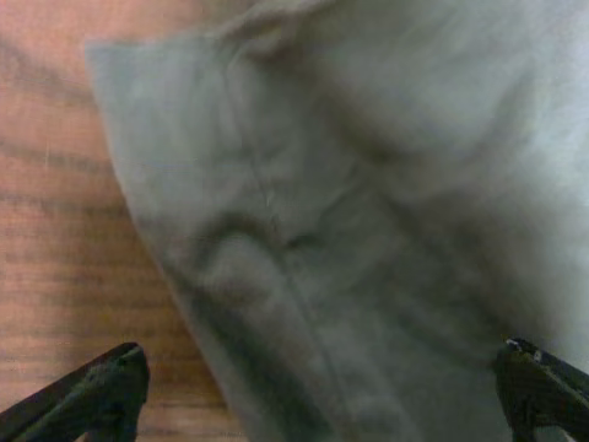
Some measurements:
Prompt: I want to know how far point (581, 285) is from the camera. Report lengths in centimetres.
Response: About 11.8cm.

Prompt: the depth at point (388, 173), in centimetres?
Response: It's about 11.9cm away.

Prompt: Please estimate how far point (253, 213) lies from point (482, 124). Report lengths in centimetres.
Response: Somewhere around 7.7cm.

Prompt: Along the viewing direction, how far away is point (28, 30), in centimetres?
Response: Approximately 12.1cm.

Prompt: Let me know the depth of point (338, 276). Report lengths in centimetres.
Response: Estimated at 11.7cm.

Prompt: Point (388, 173) is how far from point (28, 30), in centimetres?
Response: Straight line: 11.3cm.

